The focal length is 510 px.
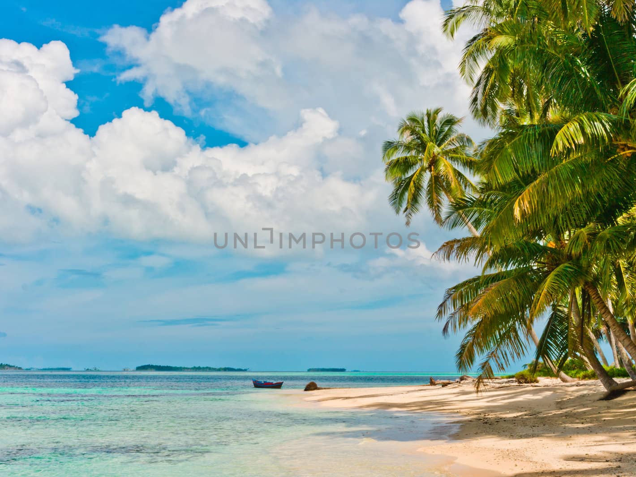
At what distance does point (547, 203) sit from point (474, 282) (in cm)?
373

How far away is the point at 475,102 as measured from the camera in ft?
55.4

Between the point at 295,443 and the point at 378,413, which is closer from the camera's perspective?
the point at 295,443

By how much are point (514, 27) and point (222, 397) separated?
3425 centimetres

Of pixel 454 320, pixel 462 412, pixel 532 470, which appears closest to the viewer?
pixel 532 470

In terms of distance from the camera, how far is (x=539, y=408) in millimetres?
16931

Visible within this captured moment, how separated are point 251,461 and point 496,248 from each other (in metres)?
7.24

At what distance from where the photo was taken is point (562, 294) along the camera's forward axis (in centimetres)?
1086

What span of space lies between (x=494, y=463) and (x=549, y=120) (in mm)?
9350

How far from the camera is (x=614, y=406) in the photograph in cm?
1381

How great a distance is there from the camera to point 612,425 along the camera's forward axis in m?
11.4

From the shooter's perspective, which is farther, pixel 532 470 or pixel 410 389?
pixel 410 389

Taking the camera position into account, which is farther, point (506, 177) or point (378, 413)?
point (378, 413)

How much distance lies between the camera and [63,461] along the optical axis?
1240cm

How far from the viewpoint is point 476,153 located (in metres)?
15.9

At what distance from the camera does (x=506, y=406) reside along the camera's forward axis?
19226 millimetres

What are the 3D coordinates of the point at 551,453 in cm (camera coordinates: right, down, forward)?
(429, 395, 933)

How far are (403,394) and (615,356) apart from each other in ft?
40.7

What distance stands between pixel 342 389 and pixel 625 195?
114ft

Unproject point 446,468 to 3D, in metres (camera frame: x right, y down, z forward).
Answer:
(2.30, 4.11, 9.05)

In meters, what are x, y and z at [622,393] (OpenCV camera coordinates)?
(8.88, 4.52, 14.80)

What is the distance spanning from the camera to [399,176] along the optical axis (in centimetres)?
2562

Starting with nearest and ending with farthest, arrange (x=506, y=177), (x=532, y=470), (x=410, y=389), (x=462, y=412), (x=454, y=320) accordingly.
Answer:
(x=532, y=470) < (x=506, y=177) < (x=454, y=320) < (x=462, y=412) < (x=410, y=389)
